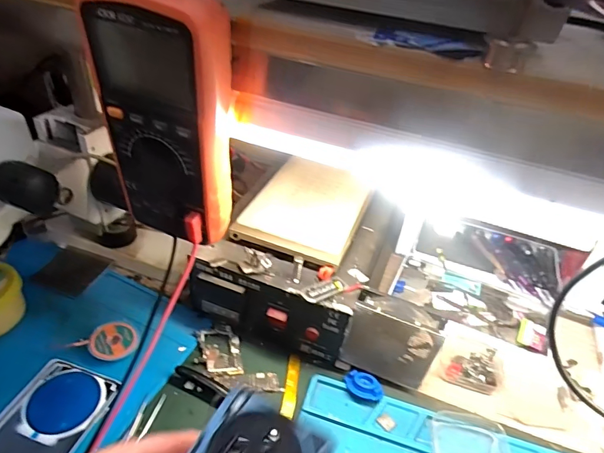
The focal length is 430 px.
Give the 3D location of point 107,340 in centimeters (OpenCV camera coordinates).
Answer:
(-19.0, 11.3, 41.1)

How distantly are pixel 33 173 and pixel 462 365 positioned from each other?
41.9cm

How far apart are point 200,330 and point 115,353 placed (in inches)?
3.34

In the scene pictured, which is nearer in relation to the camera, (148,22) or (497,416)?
(148,22)

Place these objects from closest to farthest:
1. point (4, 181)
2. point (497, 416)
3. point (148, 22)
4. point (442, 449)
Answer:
point (148, 22), point (4, 181), point (442, 449), point (497, 416)

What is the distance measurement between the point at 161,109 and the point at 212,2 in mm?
70

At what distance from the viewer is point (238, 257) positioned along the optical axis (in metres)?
0.41

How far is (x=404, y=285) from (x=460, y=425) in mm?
185

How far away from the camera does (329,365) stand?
42.9 centimetres

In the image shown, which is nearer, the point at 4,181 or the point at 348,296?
the point at 4,181

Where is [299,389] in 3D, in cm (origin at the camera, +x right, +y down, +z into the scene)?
(-0.3, 15.7, 40.8)

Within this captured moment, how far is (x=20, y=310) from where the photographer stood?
0.42 metres

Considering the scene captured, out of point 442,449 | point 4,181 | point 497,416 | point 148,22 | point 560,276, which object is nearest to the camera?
point 148,22

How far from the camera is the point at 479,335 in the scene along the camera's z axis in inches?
19.15

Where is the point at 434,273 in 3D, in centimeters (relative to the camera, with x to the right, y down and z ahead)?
(17.2, 6.3, 57.3)

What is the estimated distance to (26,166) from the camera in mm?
293

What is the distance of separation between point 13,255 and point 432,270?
506mm

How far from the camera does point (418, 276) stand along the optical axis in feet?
1.82

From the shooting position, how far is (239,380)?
0.41 meters

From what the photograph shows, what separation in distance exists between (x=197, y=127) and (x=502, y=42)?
0.18m

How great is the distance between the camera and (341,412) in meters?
0.39

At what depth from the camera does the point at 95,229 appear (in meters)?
0.47

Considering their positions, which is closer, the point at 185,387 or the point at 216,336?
the point at 185,387
